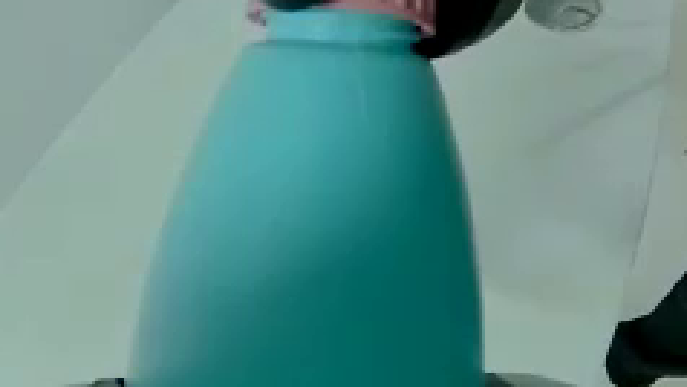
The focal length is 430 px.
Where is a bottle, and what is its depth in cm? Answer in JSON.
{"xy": [304, 379], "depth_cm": 5.7}
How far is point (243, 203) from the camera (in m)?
0.060
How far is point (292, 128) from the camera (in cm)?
5.9
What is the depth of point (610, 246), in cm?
22.6
